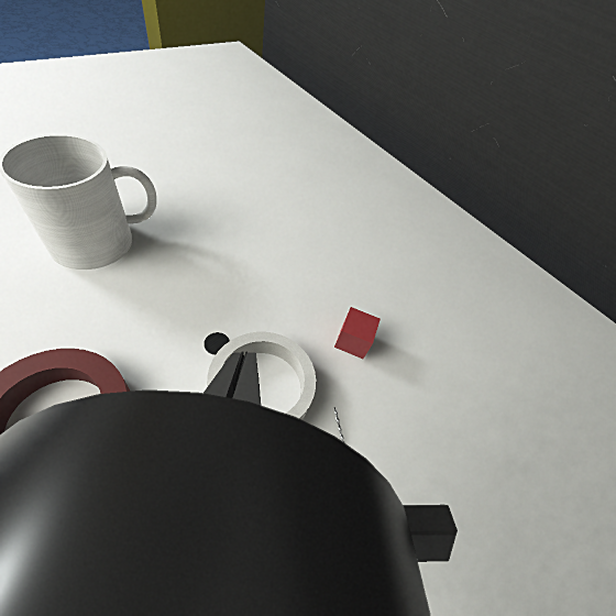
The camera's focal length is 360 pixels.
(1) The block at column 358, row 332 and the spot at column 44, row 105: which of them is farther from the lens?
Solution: spot at column 44, row 105
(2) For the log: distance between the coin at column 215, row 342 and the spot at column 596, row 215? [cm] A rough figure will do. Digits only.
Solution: 54
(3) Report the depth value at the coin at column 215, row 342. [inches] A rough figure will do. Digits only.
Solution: 14
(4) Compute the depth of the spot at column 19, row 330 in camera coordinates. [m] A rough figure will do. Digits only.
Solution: 0.33
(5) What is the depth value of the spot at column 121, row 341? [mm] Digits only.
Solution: 345
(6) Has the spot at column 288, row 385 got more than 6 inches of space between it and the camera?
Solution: yes
